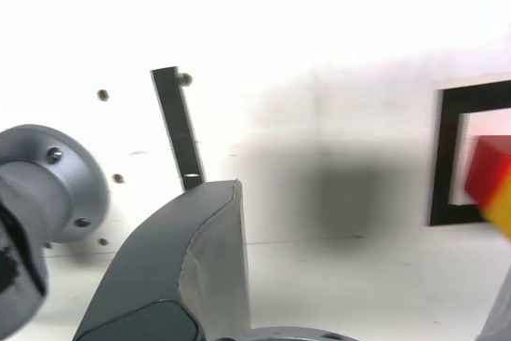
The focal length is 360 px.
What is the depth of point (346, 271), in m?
0.320
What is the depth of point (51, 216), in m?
0.267
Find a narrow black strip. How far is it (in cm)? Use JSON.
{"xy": [167, 82], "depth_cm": 25.6}
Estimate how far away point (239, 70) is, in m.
0.247
